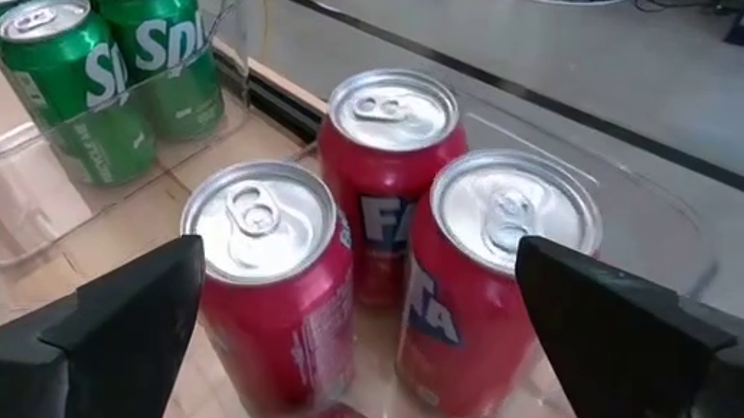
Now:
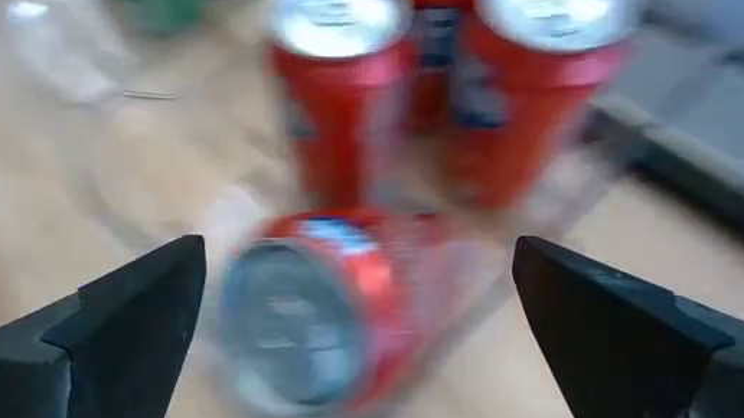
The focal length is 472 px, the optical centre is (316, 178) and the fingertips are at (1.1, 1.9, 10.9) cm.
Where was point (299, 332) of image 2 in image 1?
out of view
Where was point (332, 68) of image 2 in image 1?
[262, 293]
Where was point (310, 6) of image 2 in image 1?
[231, 210]
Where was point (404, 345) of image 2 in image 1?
out of view
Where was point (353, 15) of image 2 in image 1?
[282, 220]
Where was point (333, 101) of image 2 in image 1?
[269, 327]
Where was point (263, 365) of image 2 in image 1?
out of view
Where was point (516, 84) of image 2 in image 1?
[471, 304]
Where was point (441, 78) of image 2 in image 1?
[397, 263]
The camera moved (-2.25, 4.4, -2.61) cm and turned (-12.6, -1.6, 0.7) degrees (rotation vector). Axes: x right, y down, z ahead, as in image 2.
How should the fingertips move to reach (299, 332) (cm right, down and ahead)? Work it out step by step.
In image 1: out of view, so can't triangulate
Depth: about 13.8 cm
Right of the camera = (x - centre x) * depth / focal length = (299 - 316) * 13.8 / 472 = -0.5 cm
Down from the camera = (y - centre y) * depth / focal length = (332 - 178) * 13.8 / 472 = 4.5 cm
From the fingertips = (right, down, depth) - fingertips = (-0.5, 4.5, 13.8) - (1.1, 1.9, 10.9) = (-1.6, 2.6, 2.9) cm
Is that point where the fingertips would close? no
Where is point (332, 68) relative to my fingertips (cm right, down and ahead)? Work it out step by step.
In image 1: (262, 293)
Lens distortion: small
Without the rotation = (262, 293) rotated by (12.6, 1.6, -0.7) degrees = (277, 187)
Parallax in y = 187 - 68 = 119 px
Pixels from centre = 187 - 178 = 9 px
Depth = (focal length * move down - pixels from centre * move ahead) / parallax = (472 * 4.4 - 9 * (-2.61)) / 119 = (2076.8 - (-23.49)) / 119 = 2100.29 / 119 = 17.6 cm
Right of the camera = (x - centre x) * depth / focal length = (332 - 316) * 17.6 / 472 = 0.6 cm
Down from the camera = (y - centre y) * depth / focal length = (68 - 178) * 17.6 / 472 = -4.1 cm
From the fingertips = (right, down, depth) - fingertips = (0.6, -4.1, 17.6) - (1.1, 1.9, 10.9) = (-0.5, -6.0, 6.7) cm
Is that point where the fingertips would close? no
